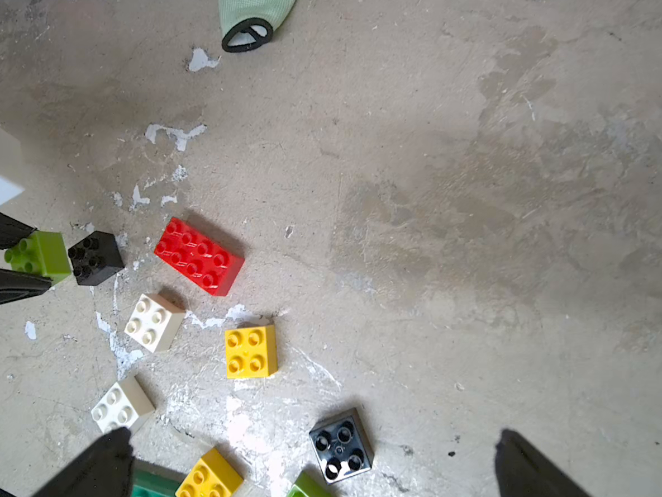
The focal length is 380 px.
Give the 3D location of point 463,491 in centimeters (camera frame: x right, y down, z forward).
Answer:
(8.3, 14.2, 24.8)

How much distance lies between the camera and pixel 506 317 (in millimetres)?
254

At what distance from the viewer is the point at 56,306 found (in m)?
0.323

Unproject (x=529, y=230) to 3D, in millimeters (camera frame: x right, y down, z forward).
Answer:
(129, -12, 258)

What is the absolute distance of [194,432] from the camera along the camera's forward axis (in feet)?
0.938

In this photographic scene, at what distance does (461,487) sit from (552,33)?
0.949 feet

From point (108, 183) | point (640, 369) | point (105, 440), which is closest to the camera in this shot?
point (105, 440)

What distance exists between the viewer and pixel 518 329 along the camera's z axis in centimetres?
25.2

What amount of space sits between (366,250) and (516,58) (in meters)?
0.163

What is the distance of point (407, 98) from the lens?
28.4cm

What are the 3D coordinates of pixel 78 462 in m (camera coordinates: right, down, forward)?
(-0.055, 0.043, 0.079)

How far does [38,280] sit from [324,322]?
7.79 inches

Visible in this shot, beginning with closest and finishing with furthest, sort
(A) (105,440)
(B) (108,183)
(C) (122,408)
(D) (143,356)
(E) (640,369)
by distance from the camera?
(A) (105,440) < (E) (640,369) < (C) (122,408) < (D) (143,356) < (B) (108,183)

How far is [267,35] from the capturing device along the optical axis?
29.0 cm

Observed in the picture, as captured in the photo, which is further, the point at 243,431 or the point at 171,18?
the point at 171,18

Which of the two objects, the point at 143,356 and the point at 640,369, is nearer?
the point at 640,369

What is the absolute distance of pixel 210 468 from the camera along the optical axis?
0.262 metres

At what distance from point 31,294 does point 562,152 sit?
37.0 cm

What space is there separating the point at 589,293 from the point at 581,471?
98mm

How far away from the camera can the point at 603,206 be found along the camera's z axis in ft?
0.825

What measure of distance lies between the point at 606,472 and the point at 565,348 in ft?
0.218

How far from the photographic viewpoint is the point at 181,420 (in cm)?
28.9

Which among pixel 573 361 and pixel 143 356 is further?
pixel 143 356
